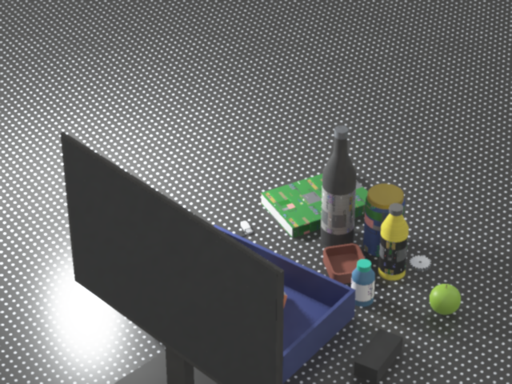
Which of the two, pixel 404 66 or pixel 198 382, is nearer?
pixel 198 382

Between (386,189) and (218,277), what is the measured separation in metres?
0.75

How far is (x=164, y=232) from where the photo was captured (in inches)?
105.69

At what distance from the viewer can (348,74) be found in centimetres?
393.8

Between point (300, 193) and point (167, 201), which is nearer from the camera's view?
point (167, 201)

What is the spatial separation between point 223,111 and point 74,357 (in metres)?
0.98

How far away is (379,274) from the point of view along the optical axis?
3248 millimetres

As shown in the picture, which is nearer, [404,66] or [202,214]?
[202,214]

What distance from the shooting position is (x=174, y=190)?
11.506ft

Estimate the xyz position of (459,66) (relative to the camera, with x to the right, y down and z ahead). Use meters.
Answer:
(0.555, -0.341, 3.971)

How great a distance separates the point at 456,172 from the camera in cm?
356.8

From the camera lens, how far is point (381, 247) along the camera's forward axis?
3204mm

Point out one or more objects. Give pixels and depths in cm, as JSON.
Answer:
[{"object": "bottle", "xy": [363, 283], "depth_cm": 312.2}]

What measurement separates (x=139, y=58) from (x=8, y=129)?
47.2cm

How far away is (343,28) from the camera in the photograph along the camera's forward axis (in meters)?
4.14

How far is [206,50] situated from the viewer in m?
4.04

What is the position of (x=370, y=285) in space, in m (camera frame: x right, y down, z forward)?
(0.247, 0.200, 3.131)

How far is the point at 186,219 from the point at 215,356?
0.29m
